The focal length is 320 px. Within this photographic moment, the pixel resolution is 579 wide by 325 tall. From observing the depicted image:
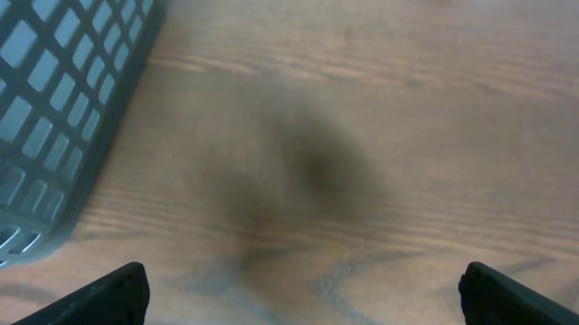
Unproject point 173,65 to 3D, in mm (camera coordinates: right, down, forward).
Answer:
(-129, -109, 367)

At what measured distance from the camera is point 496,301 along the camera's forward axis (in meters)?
0.072

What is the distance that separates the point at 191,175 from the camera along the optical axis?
12.31 inches

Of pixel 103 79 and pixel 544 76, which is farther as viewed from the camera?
pixel 544 76

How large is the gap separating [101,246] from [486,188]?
0.362 meters

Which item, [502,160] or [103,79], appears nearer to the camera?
[103,79]

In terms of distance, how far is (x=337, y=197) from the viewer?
305 millimetres

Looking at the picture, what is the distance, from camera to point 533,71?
370 mm

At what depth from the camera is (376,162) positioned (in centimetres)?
32.0

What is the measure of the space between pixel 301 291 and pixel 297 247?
0.120 feet

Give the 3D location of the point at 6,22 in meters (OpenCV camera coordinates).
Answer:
(-0.152, -0.075, 0.180)

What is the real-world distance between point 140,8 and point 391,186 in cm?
29.9

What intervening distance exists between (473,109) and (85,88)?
0.372 m

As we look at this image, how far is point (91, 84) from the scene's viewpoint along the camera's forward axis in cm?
26.5

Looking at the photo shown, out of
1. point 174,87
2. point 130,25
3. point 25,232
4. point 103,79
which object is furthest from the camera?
point 174,87

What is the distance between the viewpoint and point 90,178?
0.968ft

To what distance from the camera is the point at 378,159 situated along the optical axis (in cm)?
32.1
